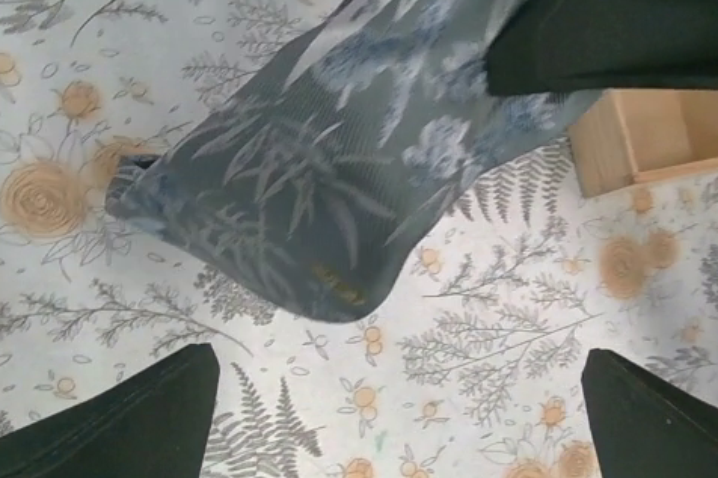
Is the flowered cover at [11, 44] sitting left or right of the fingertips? left
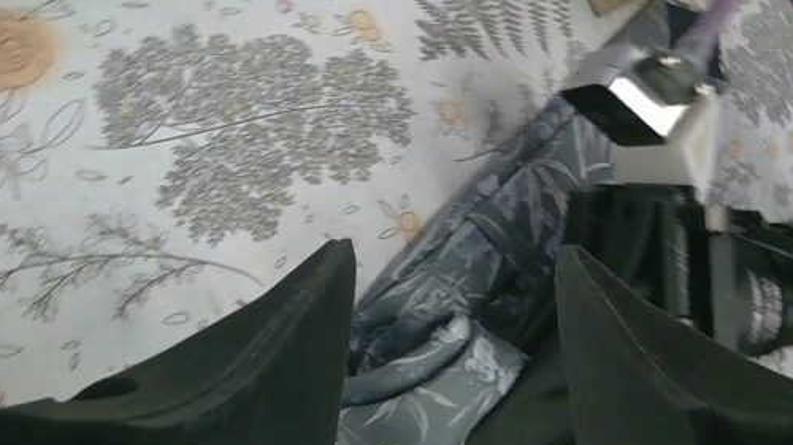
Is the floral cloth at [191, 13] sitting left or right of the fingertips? left
